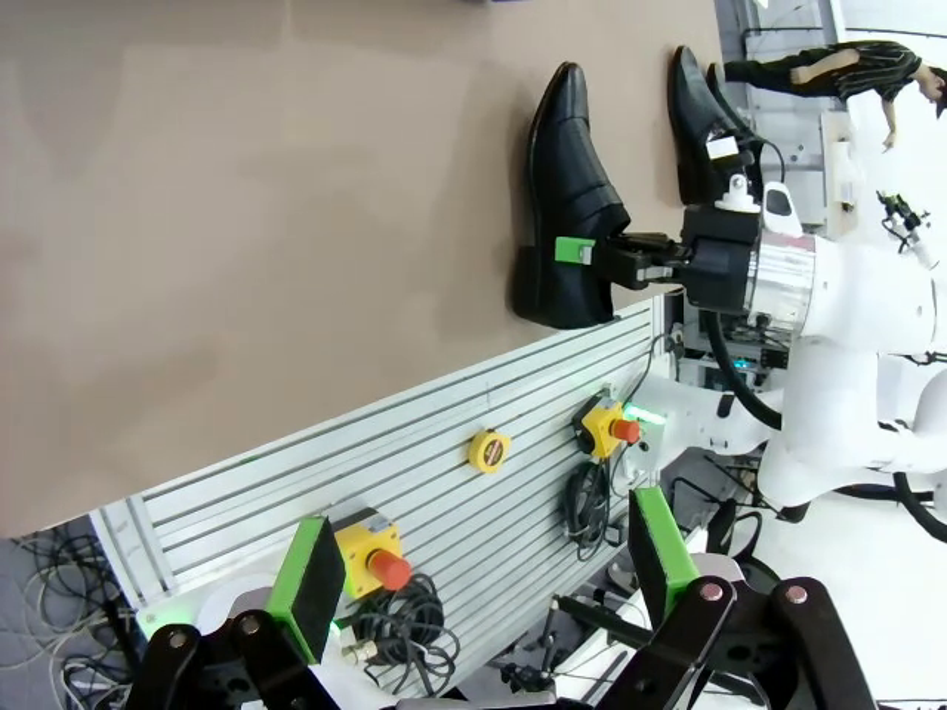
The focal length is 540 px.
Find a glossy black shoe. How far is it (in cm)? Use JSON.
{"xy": [573, 198], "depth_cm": 48.3}
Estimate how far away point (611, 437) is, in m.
0.896
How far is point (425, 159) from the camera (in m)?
0.449
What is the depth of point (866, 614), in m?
2.271
